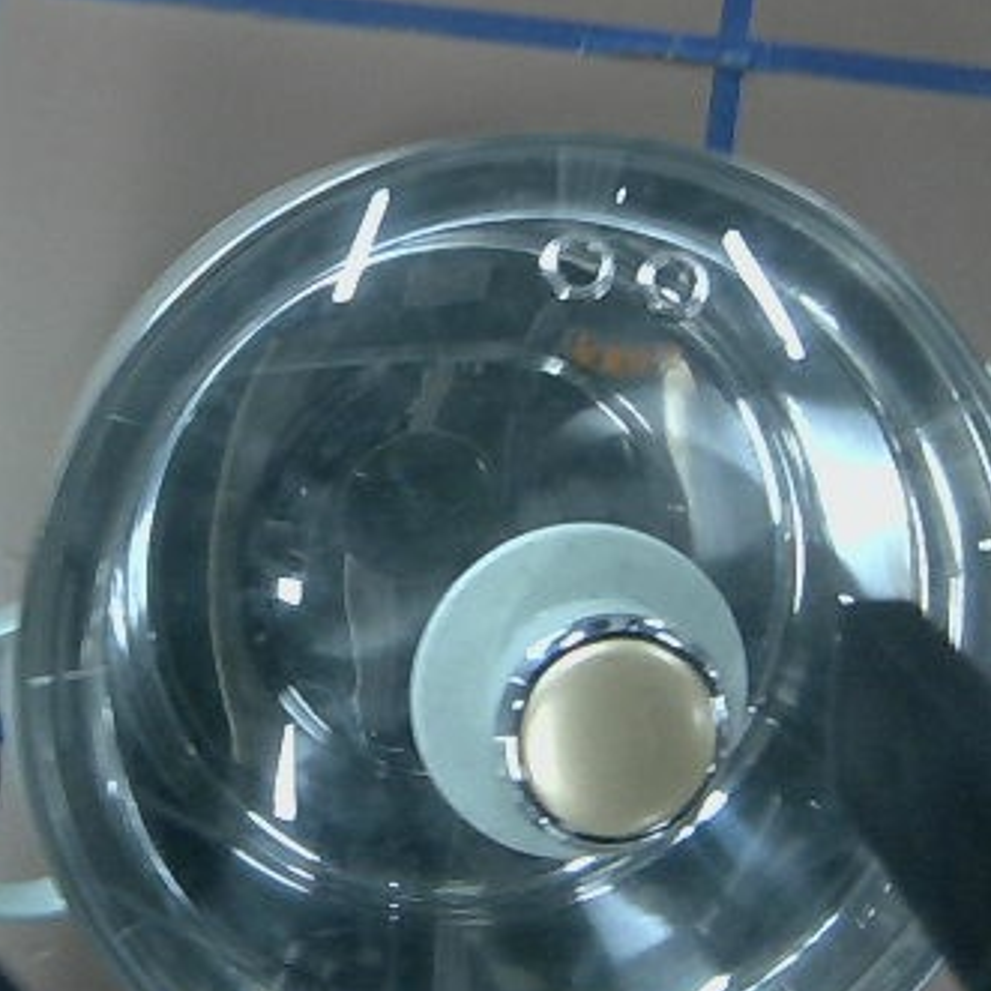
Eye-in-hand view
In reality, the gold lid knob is 39 mm wide.
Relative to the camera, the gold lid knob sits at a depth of 262 mm.
